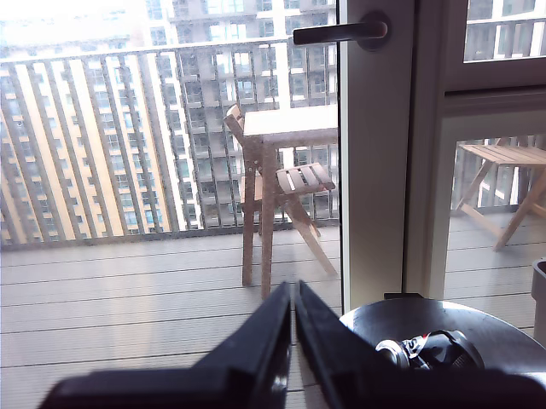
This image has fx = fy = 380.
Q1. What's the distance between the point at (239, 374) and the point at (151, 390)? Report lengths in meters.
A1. 0.016 metres.

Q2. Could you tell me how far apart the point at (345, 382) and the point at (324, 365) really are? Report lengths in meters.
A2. 0.017 metres.

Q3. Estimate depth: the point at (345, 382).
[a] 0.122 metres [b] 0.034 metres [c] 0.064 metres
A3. [c]

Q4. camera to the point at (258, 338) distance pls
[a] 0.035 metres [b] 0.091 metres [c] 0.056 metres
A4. [b]

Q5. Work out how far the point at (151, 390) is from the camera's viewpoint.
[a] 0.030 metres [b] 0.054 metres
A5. [b]

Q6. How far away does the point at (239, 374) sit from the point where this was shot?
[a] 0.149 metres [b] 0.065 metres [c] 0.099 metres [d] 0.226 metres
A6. [b]

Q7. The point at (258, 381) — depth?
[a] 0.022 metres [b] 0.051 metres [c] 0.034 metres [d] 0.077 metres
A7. [d]

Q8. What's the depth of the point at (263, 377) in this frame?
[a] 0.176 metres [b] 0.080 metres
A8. [b]

